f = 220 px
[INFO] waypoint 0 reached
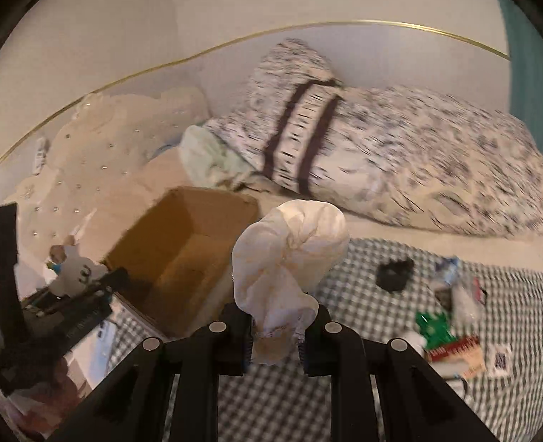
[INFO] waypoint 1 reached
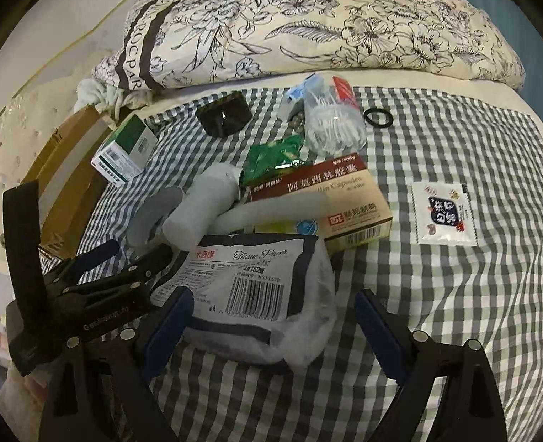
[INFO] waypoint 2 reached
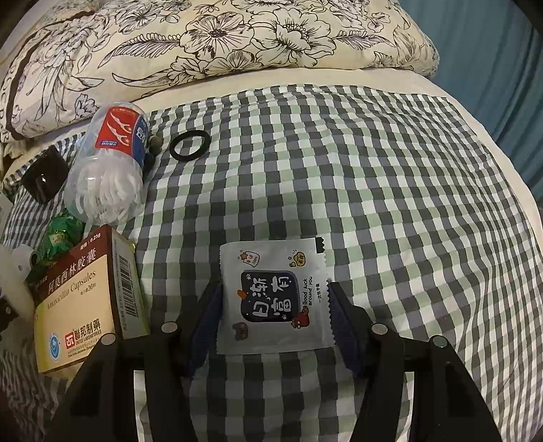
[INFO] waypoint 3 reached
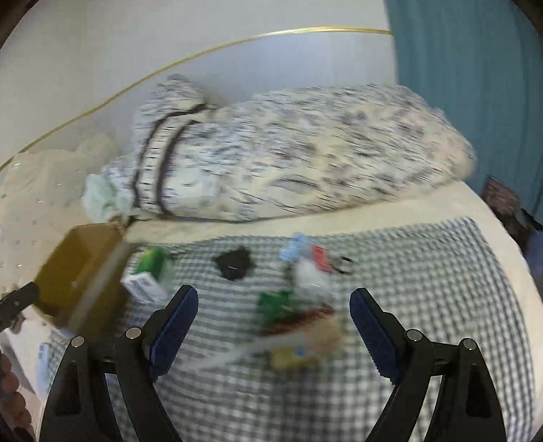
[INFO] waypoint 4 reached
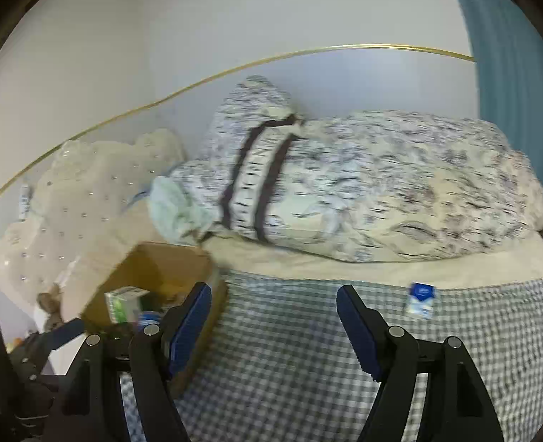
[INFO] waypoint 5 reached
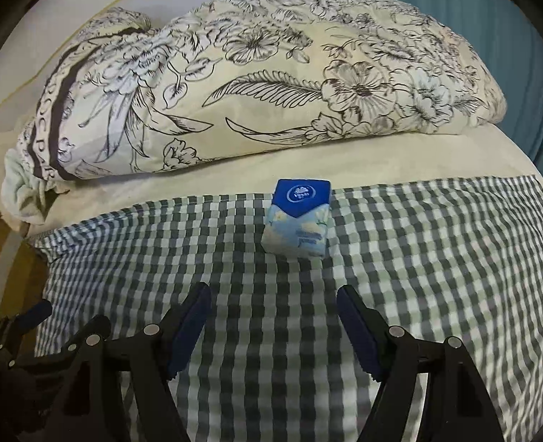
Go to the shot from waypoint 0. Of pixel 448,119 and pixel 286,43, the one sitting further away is pixel 286,43.
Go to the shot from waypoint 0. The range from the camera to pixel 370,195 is 0.439 m.
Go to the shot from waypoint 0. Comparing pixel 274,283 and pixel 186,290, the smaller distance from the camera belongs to pixel 274,283.
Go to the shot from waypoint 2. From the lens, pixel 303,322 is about 0.102 m away.
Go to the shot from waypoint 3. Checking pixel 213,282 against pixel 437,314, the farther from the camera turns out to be pixel 213,282.
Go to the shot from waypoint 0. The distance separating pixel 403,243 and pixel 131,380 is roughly 0.514 m.
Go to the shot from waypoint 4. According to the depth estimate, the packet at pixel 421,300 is 0.332 m from the camera.
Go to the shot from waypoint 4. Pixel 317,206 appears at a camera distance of 0.459 m.
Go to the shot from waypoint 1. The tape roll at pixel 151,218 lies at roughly 0.234 m from the camera.
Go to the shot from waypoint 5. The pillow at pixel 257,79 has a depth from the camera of 0.211 m.
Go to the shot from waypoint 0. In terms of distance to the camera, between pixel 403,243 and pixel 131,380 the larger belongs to pixel 403,243.
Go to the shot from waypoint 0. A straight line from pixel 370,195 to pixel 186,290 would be 0.444 m long.
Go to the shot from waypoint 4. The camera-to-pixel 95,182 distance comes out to 0.955 m.
